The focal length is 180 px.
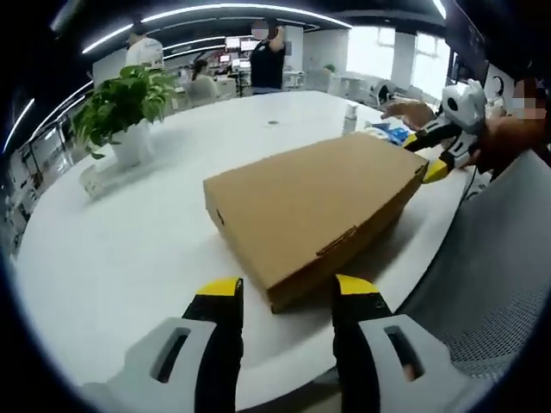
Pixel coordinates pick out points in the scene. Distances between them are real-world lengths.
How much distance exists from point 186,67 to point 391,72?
244.06 inches

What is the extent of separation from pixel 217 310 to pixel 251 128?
57.6 centimetres

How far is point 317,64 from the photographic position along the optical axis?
15.923ft

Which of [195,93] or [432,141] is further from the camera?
[195,93]

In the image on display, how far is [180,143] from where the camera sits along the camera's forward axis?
20.05 inches

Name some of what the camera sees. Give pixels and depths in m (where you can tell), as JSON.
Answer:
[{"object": "tabletop", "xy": [129, 258]}, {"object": "potted plant", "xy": [120, 103]}, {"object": "shoe box", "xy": [314, 211], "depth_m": 0.149}]

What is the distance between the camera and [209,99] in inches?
79.23

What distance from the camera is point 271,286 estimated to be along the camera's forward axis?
0.109 m

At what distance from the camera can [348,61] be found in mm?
4108

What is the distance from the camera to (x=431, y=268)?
8.01 inches

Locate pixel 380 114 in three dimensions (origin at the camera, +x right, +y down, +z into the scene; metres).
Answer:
(0.530, -0.474, 0.822)

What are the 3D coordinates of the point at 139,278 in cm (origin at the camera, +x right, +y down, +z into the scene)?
(-21.1, 11.5, 18.7)

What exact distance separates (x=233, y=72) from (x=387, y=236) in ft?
12.178

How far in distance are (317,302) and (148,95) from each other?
0.629m

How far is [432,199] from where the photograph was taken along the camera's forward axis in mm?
317

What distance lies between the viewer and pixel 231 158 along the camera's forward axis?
416 millimetres

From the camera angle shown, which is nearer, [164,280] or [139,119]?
[164,280]
